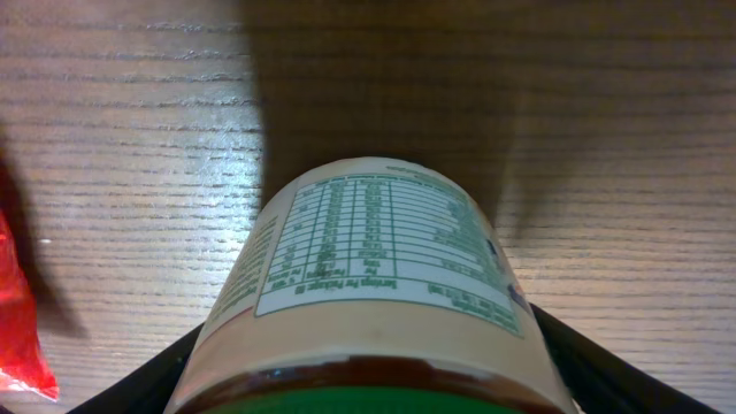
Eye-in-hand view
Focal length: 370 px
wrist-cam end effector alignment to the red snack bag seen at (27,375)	left 104 mm, then down 24 mm
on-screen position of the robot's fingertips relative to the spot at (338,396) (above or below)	above
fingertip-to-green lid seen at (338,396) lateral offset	left 3 mm
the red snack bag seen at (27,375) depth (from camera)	114 mm
